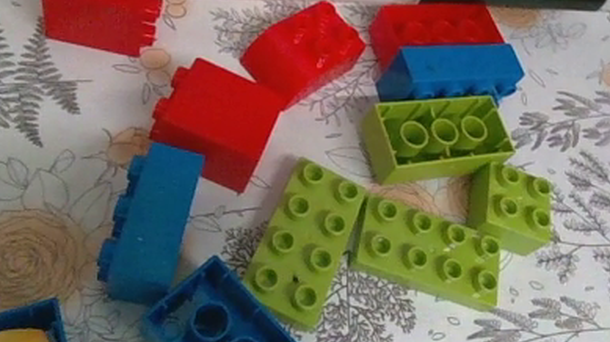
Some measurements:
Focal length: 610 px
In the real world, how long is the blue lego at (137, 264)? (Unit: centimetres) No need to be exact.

5 cm

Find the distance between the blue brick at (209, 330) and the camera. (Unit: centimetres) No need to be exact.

20 cm

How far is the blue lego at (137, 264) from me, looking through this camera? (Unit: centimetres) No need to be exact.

19 cm

